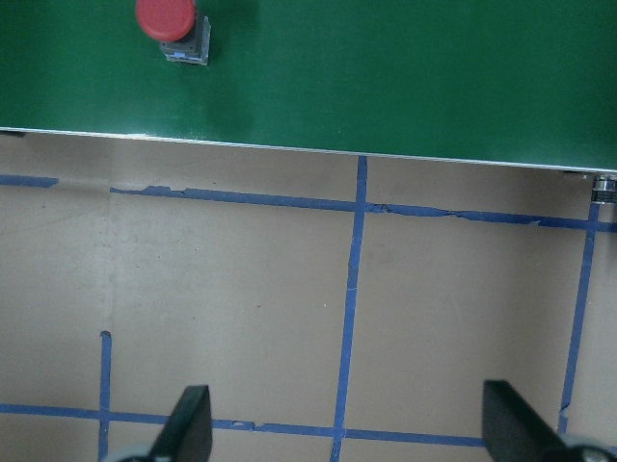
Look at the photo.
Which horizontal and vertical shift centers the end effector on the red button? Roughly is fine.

left 109 mm and up 183 mm

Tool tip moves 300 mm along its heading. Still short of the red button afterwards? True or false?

false

